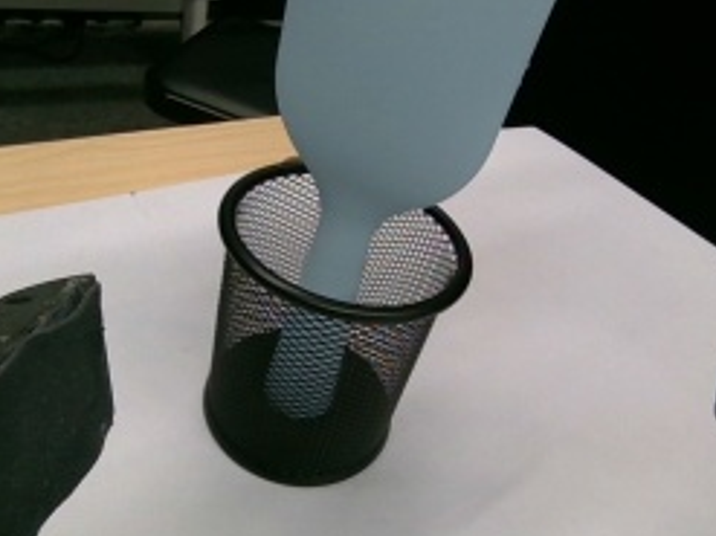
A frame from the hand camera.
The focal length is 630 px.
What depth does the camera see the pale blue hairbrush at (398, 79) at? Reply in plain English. About 0.174m.
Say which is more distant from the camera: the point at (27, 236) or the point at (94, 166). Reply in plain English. That's the point at (94, 166).
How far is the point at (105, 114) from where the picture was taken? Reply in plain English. Estimated at 1.666m.
